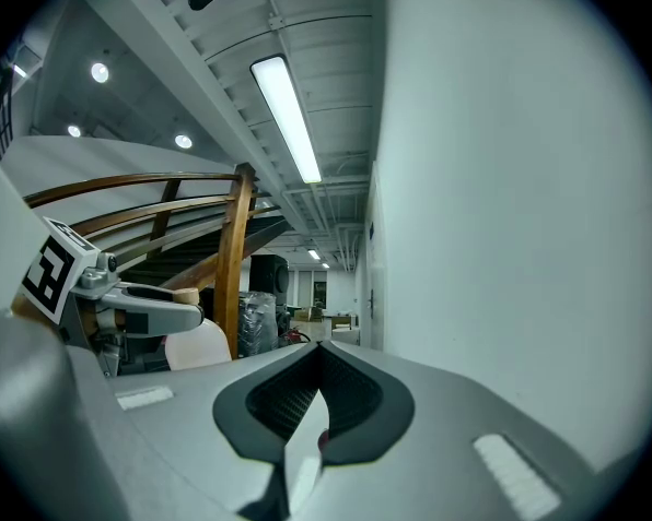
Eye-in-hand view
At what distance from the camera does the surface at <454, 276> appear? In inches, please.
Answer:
12.7 in.
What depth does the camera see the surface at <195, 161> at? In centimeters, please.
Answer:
203.3 cm.
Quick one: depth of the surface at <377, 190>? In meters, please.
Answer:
1.110 m.
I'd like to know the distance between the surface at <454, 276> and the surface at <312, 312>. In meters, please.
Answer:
4.123 m.
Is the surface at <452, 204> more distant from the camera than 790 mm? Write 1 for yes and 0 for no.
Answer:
0
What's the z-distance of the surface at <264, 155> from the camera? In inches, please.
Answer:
58.9 in.
